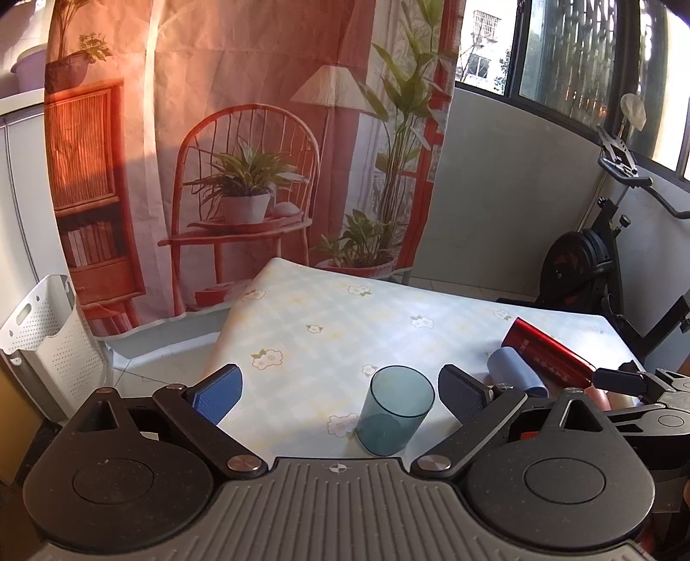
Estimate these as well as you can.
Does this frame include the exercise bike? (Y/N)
Y.
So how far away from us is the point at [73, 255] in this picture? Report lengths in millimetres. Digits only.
597
